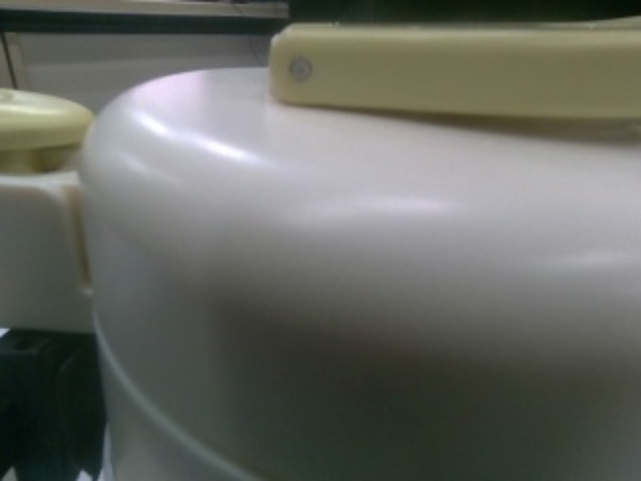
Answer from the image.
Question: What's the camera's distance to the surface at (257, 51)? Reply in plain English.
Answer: Maybe 58.2 inches.

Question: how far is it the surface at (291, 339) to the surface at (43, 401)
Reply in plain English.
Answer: They're about 1.8 inches apart.

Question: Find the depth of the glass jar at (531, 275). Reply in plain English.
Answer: I'd need a view that shows the glass jar, and this one doesn't.

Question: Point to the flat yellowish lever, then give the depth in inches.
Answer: (501, 65), 2.3 inches

